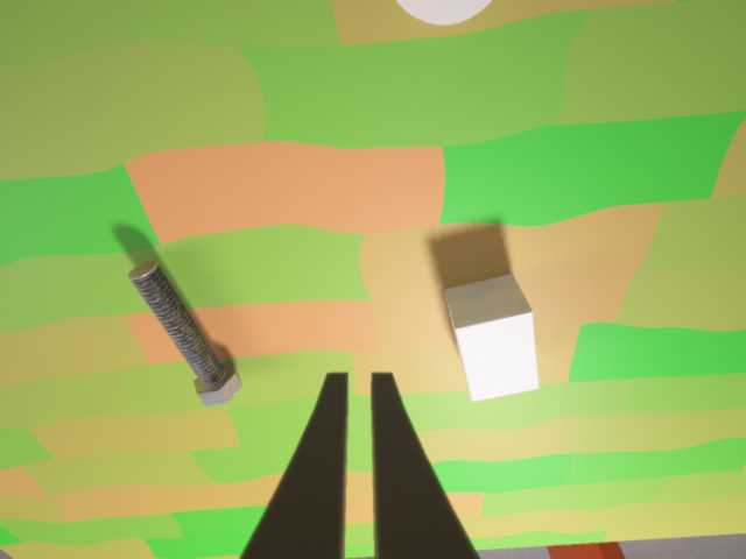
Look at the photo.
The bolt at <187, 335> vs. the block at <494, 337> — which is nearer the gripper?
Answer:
block
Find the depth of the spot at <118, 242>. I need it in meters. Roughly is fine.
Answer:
0.28
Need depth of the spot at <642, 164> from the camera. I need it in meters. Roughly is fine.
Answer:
0.26
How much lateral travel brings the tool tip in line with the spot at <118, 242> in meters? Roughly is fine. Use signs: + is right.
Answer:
-0.16
